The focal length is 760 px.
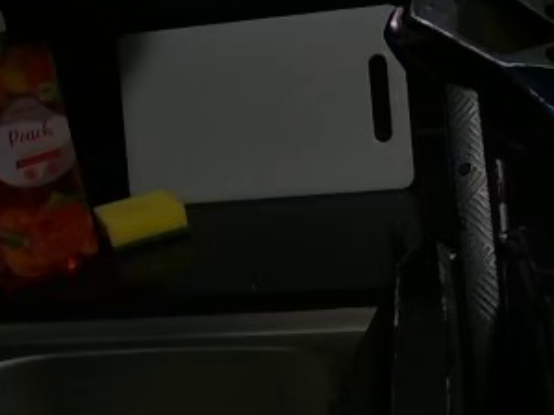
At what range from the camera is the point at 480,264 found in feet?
0.303

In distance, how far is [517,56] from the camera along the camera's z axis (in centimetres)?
10.5

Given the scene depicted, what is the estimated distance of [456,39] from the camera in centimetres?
10.4

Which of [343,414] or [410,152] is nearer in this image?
[343,414]

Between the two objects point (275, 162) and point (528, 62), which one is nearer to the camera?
point (528, 62)

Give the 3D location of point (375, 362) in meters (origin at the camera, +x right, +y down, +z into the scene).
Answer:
(0.011, 0.017, 0.081)

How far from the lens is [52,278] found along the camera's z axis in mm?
678

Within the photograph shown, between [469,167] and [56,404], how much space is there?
58.5cm

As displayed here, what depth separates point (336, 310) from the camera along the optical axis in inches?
22.82

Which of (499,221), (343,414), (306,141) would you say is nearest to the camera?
(343,414)

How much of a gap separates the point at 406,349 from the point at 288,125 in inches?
28.11

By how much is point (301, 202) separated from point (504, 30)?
2.156 ft

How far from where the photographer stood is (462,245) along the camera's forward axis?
0.094m

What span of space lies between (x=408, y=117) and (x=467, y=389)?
699 mm

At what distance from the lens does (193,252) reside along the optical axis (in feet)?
2.298

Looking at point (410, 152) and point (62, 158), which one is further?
point (410, 152)

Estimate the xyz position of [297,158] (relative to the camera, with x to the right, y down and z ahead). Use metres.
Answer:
(0.022, -0.052, 0.785)

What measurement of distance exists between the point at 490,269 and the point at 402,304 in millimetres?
14

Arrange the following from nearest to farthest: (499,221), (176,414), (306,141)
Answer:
(499,221), (176,414), (306,141)

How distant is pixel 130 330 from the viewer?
615 millimetres

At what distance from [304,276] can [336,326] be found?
0.062 m

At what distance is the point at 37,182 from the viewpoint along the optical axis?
655mm

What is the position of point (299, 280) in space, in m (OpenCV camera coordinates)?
(0.019, 0.059, 0.618)
